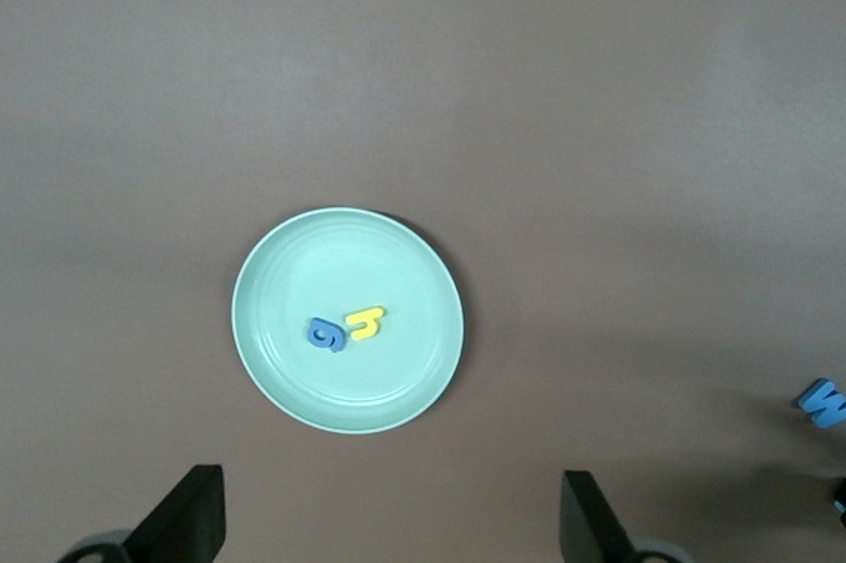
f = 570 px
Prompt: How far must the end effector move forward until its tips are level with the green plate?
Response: The green plate is 0.349 m ahead.

